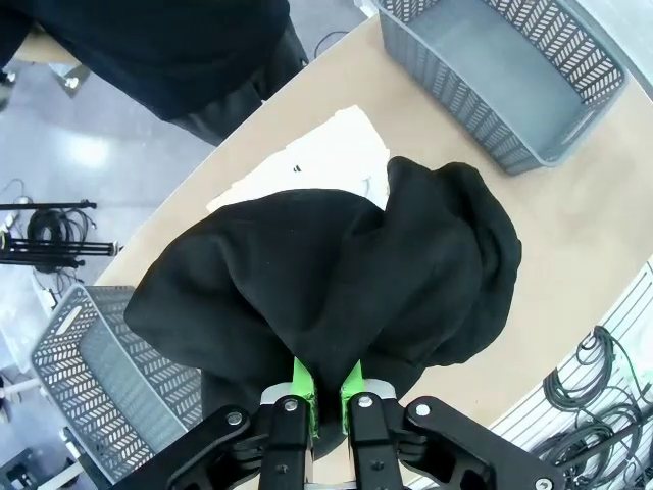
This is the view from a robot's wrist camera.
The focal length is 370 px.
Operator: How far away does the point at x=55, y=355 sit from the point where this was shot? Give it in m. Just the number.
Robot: 0.512
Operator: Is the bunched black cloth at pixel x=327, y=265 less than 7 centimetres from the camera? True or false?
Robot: false
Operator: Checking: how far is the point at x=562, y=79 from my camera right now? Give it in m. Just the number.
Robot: 0.455
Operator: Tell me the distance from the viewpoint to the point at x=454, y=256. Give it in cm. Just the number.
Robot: 13.2
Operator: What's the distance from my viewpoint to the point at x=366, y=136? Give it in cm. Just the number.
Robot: 35.3
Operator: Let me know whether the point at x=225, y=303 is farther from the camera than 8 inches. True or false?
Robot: false
